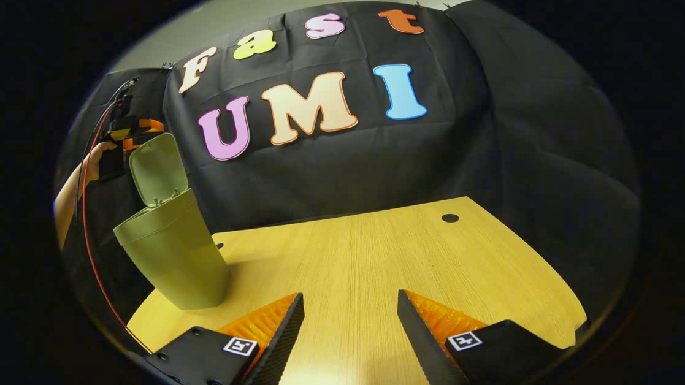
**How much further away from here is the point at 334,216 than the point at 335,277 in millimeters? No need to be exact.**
About 412mm.

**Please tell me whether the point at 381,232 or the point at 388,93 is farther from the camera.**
The point at 388,93.

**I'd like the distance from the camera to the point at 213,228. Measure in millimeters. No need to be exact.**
About 847mm.

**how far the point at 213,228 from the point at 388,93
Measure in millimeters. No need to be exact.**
About 1027mm.

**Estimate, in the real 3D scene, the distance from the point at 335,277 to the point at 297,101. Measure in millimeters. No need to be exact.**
About 689mm.

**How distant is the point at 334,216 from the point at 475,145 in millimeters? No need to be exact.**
About 666mm.

